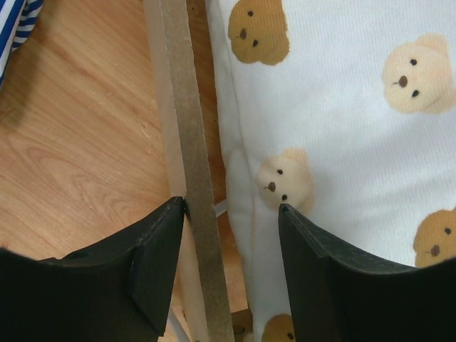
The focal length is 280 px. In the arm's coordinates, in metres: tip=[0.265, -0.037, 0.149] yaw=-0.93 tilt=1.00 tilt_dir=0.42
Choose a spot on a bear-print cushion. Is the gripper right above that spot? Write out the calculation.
Bear-print cushion: at (336, 92)
Spot straight below the gripper: (188, 202)
Gap right in the picture ~ 0.050 m
Gap up in the picture ~ 0.062 m
Picture right, in the arm's axes = (cos(yaw), sin(yaw)) = (cos(-0.93), sin(-0.93)) = (0.598, -0.802)
Picture up, in the arm's axes = (-sin(yaw), cos(yaw)) = (0.802, 0.598)
Move = gap right * picture right + gap up * picture up = 0.050 * (0.598, -0.802) + 0.062 * (0.802, 0.598) = (0.080, -0.003) m
Goal = tip + move = (0.265, -0.037) + (0.080, -0.003) = (0.345, -0.040) m
Length of the move = sqrt(0.080**2 + (-0.003)**2) = 0.080 m
Lined up (within 0.02 m)? 0.080 >= 0.02, so no
